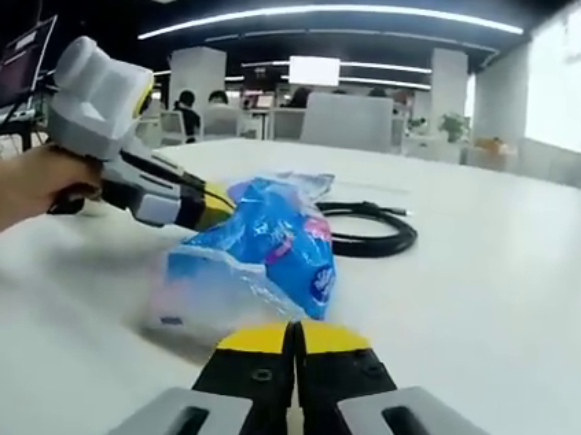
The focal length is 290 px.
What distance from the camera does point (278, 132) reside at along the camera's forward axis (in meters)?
2.60

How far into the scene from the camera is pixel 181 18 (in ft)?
12.17

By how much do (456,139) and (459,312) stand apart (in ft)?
10.95

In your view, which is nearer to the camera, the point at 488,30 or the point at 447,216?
the point at 447,216

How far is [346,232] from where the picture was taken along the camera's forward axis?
309 millimetres

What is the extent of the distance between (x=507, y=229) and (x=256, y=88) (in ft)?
12.55

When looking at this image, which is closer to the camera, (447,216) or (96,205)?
(96,205)

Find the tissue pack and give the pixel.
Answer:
(261, 258)

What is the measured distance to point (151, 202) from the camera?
0.20 m

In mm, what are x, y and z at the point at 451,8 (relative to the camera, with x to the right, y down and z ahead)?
(2186, -2751, 2716)

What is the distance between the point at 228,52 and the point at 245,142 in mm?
4700

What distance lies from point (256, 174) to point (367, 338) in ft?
1.46

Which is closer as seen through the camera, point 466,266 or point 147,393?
point 147,393

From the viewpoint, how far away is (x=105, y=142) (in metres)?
0.16

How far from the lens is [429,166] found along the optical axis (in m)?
0.83

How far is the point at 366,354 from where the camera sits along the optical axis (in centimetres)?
8.3

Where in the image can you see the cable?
(366, 228)

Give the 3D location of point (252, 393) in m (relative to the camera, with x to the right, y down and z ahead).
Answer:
(-0.010, 0.047, 0.067)

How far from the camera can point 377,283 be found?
0.22 metres
